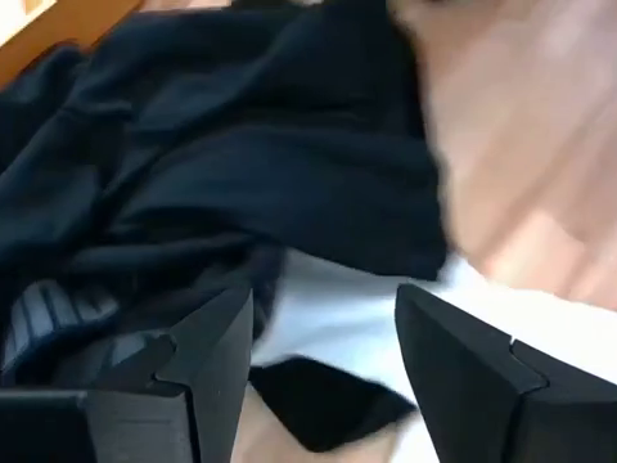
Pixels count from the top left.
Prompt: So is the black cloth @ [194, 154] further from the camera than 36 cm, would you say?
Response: No.

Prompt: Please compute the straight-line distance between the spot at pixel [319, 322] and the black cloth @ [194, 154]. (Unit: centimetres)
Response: Approx. 9.0 cm.

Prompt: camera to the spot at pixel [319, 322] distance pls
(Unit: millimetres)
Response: Approx. 187 mm.

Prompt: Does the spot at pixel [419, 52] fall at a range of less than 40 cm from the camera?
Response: Yes.

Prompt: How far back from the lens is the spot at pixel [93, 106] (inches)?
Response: Approx. 6.1 in.

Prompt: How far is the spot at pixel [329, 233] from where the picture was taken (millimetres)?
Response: Approx. 161 mm.

